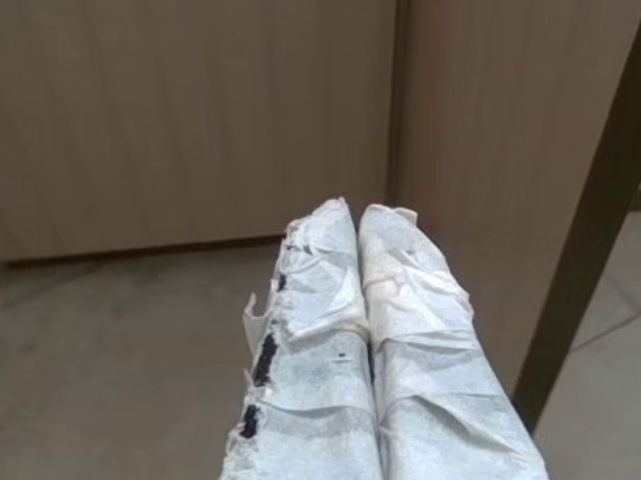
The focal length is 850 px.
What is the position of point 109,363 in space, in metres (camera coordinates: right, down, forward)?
(-0.213, 0.123, 0.833)

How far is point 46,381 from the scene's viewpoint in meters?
0.821

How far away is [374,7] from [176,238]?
32.4 cm

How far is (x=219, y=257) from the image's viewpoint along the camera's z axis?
2.996 feet

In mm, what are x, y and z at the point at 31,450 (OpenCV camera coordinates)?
(-273, 198, 774)

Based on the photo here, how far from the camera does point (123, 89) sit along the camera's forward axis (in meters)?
0.696

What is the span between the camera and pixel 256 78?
2.309ft

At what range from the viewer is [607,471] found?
76.1cm

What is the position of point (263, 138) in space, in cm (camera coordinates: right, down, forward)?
(-5.3, -9.0, 76.0)

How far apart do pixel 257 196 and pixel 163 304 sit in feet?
0.526

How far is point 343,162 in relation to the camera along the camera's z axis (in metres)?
0.796

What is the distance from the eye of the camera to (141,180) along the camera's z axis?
2.577 feet

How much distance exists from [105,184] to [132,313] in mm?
155

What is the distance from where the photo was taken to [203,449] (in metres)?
0.777

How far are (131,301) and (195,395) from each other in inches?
5.28

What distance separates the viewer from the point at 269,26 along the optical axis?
66.4 centimetres
